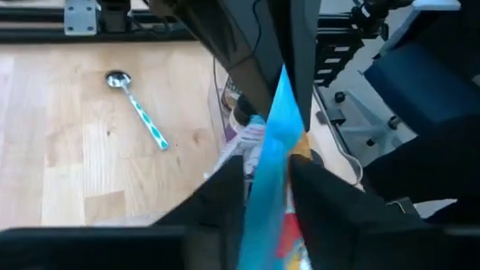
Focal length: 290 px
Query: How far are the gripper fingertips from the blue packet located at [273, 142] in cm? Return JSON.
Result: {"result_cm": 1.0}
